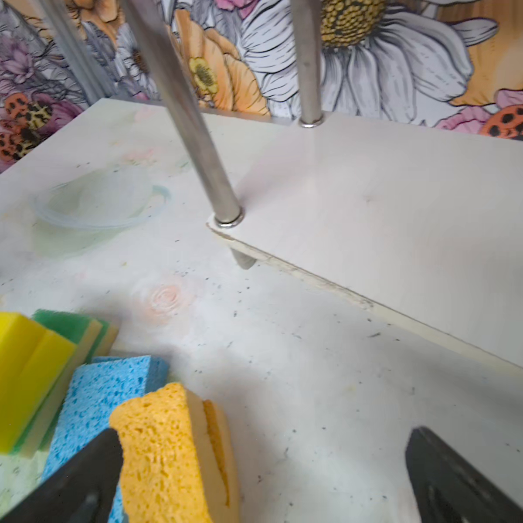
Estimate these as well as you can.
moving the gripper right: does that increase its distance from the smooth bright yellow block near (52, 353)? Answer in JSON.
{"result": true}
Do the gripper's fingertips sit within 38 cm of the blue sponge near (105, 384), measured in a straight line? Answer in JSON.
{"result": true}
